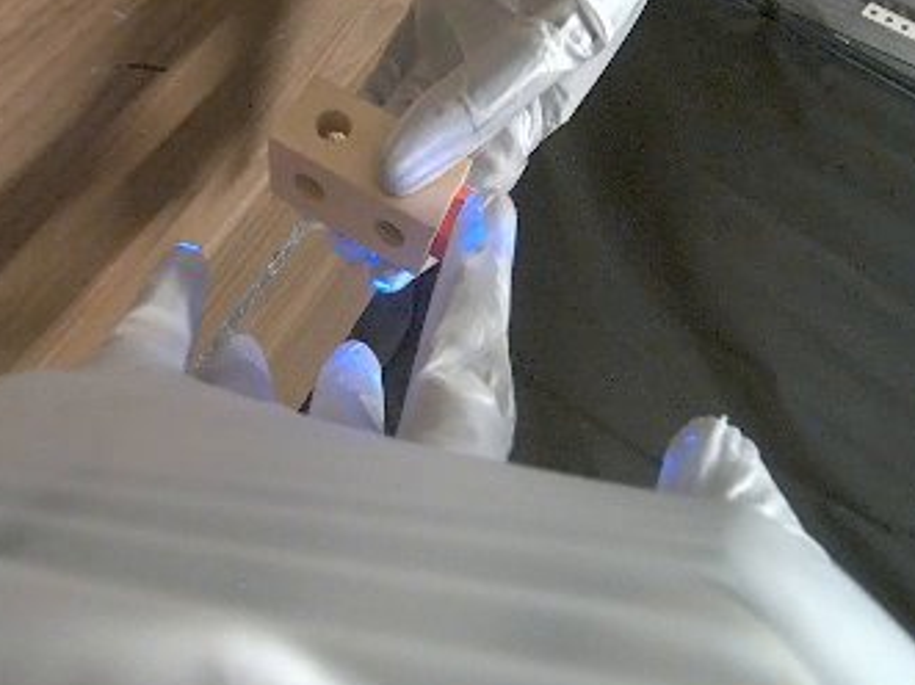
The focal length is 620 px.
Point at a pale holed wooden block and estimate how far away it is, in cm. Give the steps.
Position in the image: (333, 131)
Endpoints: (277, 127), (443, 216)
Size in the image = √((443 − 277)² + (216 − 127)²) = 188 px
Actual size ≈ 5.5 cm
Depth = focal length × actual size / size in the image = 620 × 5.5 / 188 = 18.1 cm
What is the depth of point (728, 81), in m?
0.89
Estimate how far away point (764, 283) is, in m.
0.76
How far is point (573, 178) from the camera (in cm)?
80.4
